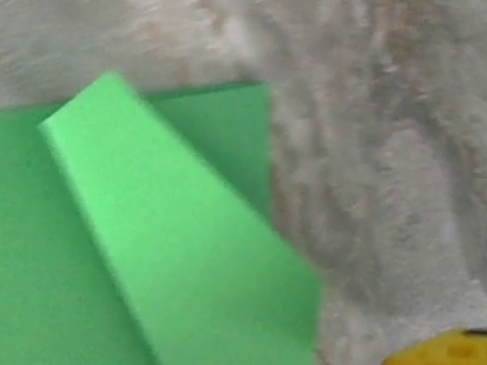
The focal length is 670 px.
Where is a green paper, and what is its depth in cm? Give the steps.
Location: (221, 297)
Opposite edges: (148, 341), (303, 260)
Size in the image = √((303 - 148)² + (341 - 260)²) = 175 px
Physical size ≈ 4.9 cm
Depth = focal length · physical size / size in the image = 670 · 4.9 / 175 = 18.8 cm
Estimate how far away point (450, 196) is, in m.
0.293
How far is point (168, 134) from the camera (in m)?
0.166
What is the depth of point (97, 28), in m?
0.170
